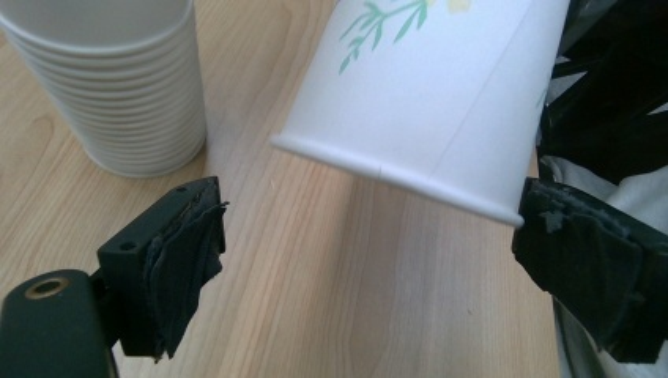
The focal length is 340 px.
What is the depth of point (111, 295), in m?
0.064
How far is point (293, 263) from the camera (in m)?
0.203
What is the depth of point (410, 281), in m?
0.216
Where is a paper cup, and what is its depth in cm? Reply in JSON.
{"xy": [418, 106], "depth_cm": 7.1}
